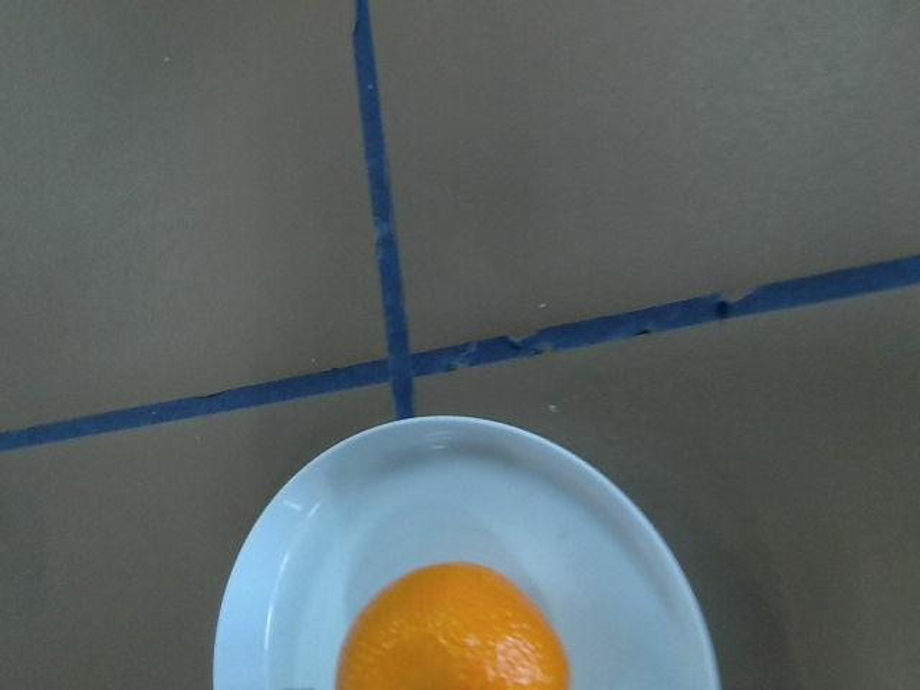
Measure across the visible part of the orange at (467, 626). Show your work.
Actual size ≈ 6.8 cm
Edge pixels: (352, 626), (549, 626)
Size in the image = 549 - 352 = 197 px
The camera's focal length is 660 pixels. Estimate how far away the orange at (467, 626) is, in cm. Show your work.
Distance = focal length × actual size / size in the image = 660 × 6.8 / 197 = 22.8 cm
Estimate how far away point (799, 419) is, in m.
0.226
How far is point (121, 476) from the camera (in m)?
0.314
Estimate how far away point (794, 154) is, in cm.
23.9
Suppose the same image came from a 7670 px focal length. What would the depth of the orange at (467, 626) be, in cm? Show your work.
Distance = focal length × actual size / size in the image = 7670 × 6.8 / 197 = 264.8 cm
